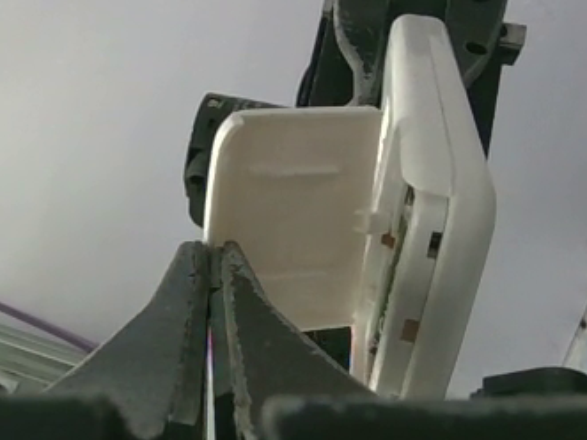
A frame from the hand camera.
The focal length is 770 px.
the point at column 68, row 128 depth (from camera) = 0.781 m
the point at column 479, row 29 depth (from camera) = 0.275 m
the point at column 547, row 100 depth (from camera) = 0.729 m
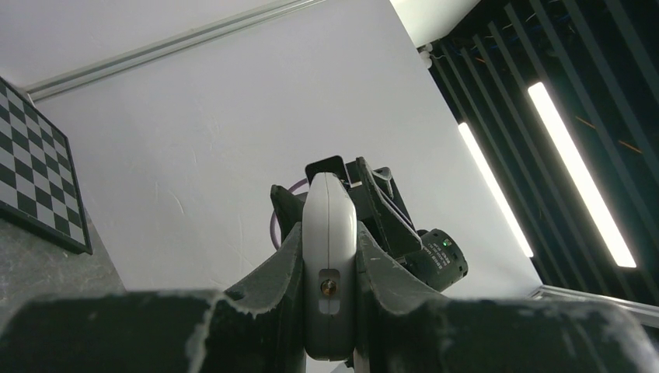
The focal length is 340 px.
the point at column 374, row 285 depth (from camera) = 0.081 m
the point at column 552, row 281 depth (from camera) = 2.370 m
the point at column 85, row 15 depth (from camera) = 0.703 m
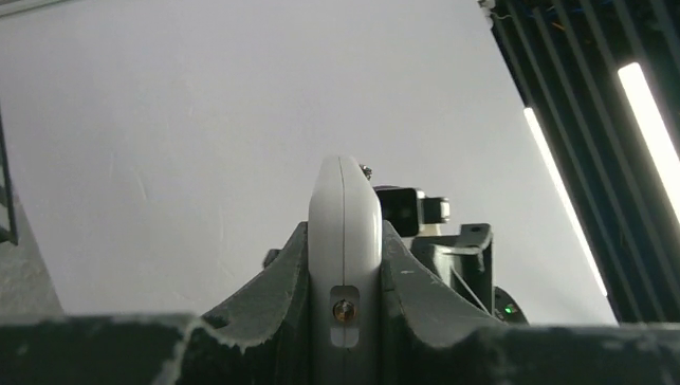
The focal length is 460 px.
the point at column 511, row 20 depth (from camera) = 2.329 m
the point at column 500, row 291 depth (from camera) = 0.375 m
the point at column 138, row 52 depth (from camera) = 0.803 m
